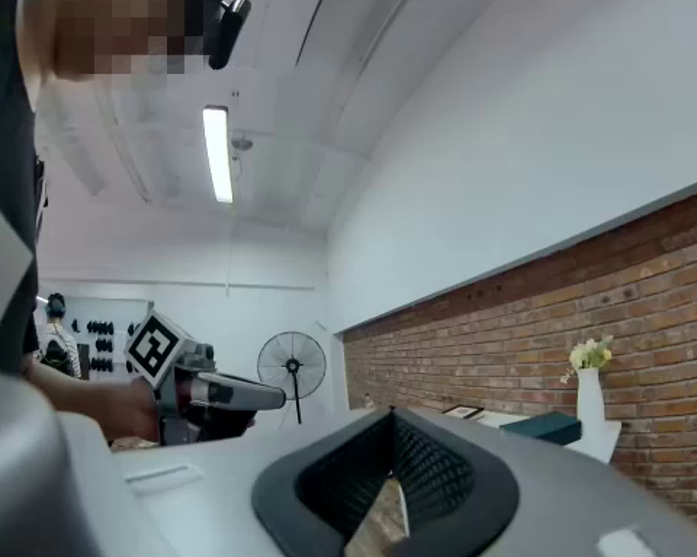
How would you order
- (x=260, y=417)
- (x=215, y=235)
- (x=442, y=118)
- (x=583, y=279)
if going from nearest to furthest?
(x=583, y=279) → (x=442, y=118) → (x=260, y=417) → (x=215, y=235)

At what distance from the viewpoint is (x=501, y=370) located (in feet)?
2.707

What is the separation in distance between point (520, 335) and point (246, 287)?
332.7 centimetres

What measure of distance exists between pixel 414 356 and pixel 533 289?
39.83 inches

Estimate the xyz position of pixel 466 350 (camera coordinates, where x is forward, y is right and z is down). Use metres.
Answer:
(1.055, 0.650, 0.398)

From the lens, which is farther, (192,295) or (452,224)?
(192,295)

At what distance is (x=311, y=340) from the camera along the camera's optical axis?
8.843 ft

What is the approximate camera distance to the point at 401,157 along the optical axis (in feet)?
5.397

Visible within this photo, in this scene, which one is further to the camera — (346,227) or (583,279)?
(346,227)

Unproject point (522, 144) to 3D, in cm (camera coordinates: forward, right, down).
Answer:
(67.4, 68.9, -59.7)

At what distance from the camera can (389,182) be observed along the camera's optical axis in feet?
5.929

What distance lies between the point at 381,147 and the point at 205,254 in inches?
112.22

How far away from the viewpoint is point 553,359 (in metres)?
0.597

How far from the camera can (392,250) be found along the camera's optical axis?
1671 mm

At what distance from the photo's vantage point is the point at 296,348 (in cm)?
265.3

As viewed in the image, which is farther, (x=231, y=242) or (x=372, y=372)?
(x=231, y=242)

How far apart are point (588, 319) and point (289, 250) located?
3.617 meters

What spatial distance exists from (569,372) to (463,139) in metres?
1.252

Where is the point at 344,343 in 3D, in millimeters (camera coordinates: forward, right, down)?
(3150, -70, 944)

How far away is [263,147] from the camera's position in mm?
2264

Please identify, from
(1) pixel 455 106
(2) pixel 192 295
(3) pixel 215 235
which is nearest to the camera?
(1) pixel 455 106

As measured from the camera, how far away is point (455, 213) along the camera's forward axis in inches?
41.48

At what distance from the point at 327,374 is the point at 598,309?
312.9 centimetres
